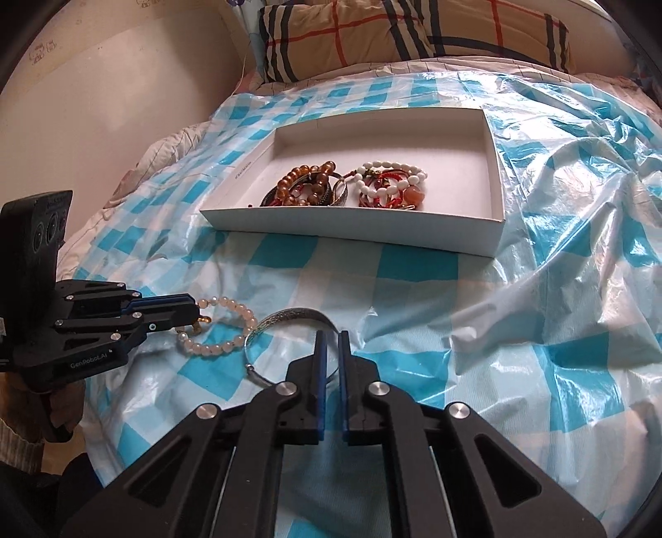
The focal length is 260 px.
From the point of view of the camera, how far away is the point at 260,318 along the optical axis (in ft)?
0.56

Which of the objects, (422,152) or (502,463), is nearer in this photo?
(502,463)

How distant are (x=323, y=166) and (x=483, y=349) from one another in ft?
0.68

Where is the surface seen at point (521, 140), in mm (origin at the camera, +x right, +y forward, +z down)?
(206, 189, -148)

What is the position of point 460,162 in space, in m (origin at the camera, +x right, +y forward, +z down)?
(0.125, 0.209, -0.112)

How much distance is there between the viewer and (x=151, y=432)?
3.93 inches

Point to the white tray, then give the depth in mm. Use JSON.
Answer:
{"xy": [352, 234], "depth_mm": 192}

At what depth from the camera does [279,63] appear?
70.8 cm

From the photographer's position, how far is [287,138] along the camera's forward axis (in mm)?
334

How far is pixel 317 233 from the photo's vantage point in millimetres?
208

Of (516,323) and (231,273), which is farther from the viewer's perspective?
(231,273)

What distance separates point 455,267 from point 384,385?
10.6 centimetres

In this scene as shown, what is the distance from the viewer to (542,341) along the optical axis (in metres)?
0.10

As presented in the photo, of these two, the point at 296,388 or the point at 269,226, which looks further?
the point at 269,226

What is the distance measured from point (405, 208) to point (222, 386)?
0.577 ft

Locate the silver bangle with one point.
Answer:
[290, 317]

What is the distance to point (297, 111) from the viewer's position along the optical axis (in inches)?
21.59

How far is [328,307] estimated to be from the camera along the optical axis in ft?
0.55

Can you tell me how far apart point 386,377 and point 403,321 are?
3.8 centimetres
